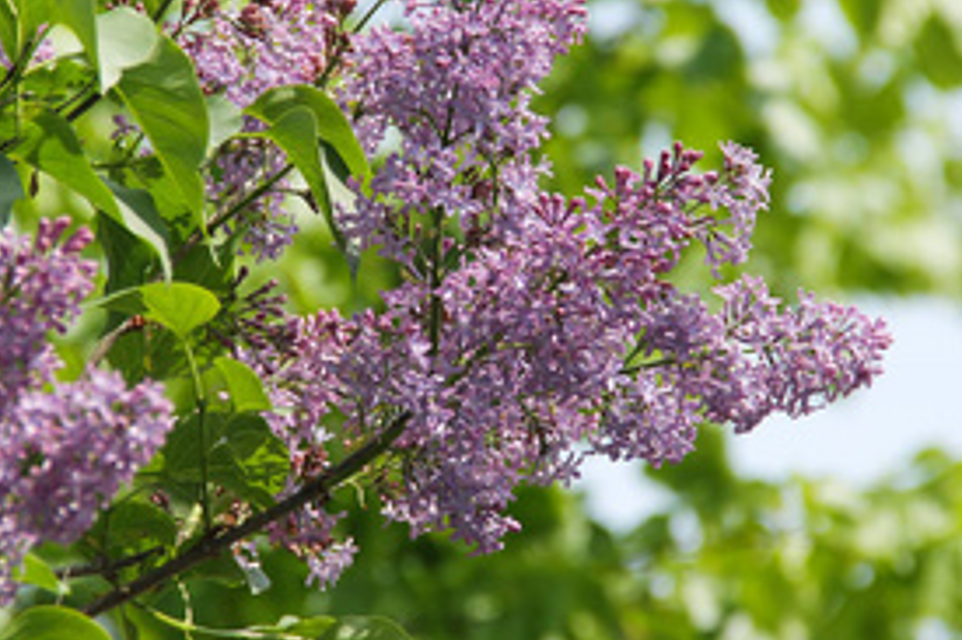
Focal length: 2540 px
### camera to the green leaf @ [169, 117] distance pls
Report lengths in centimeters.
It's roughly 73.4 cm from the lens.

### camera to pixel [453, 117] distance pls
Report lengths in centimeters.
It's roughly 78.5 cm from the lens.

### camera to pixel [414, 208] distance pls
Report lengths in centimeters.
It's roughly 79.0 cm from the lens.

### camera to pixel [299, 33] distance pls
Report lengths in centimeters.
It's roughly 84.7 cm from the lens.

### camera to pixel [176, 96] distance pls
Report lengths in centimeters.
It's roughly 72.7 cm from the lens.

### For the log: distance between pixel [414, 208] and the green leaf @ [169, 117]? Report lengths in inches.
~3.7 in

